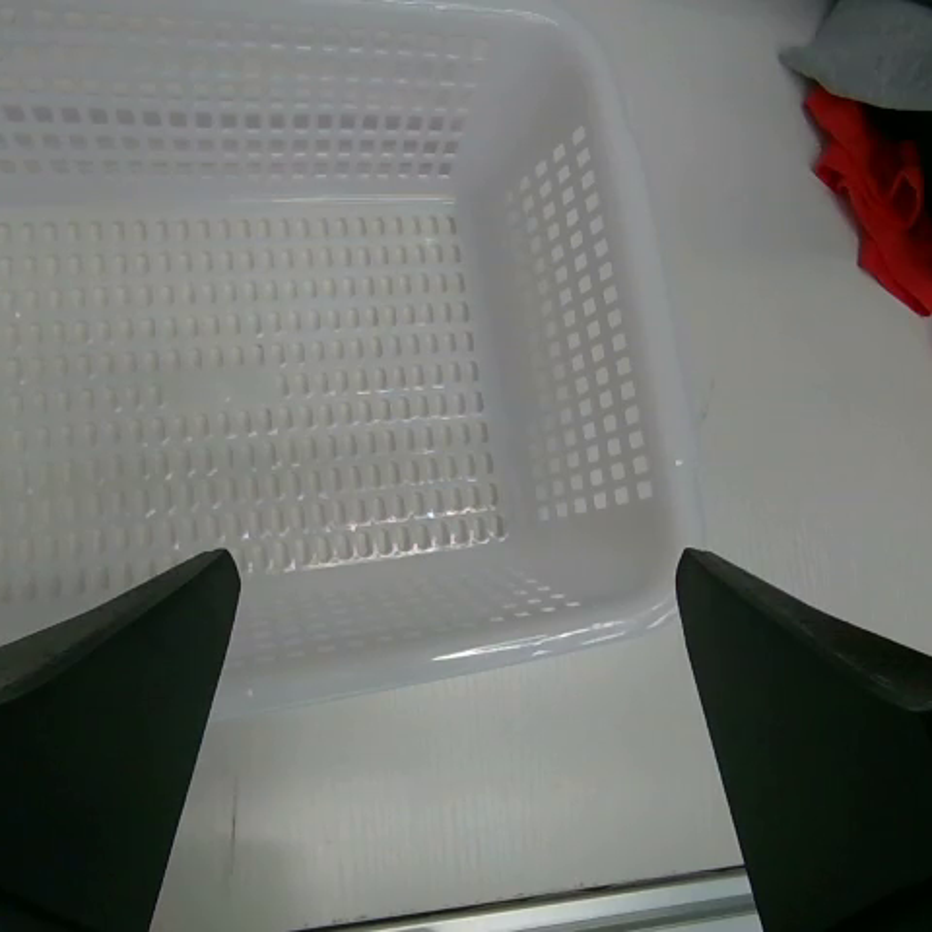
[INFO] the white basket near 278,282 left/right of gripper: left
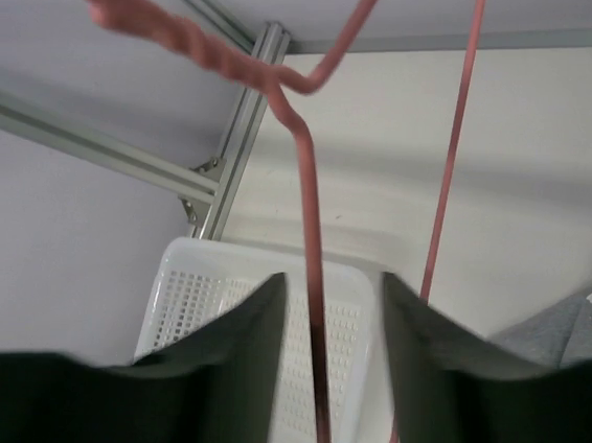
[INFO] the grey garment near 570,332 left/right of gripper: right
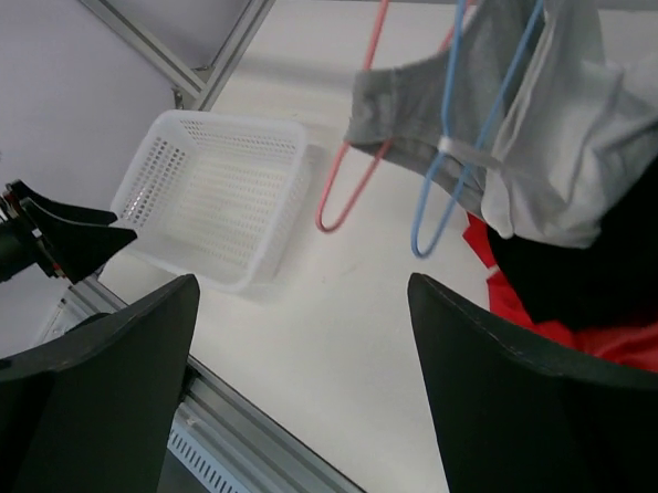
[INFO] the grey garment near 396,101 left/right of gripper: right
